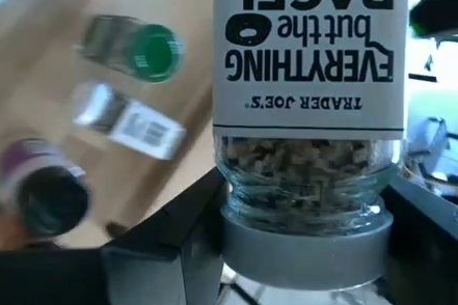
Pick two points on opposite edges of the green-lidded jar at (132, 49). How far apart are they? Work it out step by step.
True size ≈ 4.1 cm
Edge pixels: (124, 72), (144, 22)
Size in the image = √((144 - 124)² + (72 - 22)²) = 54 px
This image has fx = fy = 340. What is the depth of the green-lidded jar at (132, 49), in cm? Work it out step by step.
Depth = focal length · true size / size in the image = 340 · 4.1 / 54 = 25.8 cm
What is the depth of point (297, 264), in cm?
7.1
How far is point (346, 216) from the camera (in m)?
0.074
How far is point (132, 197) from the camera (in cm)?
38.8
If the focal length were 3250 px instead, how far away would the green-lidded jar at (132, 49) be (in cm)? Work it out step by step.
Depth = focal length · true size / size in the image = 3250 · 4.1 / 54 = 246.8 cm
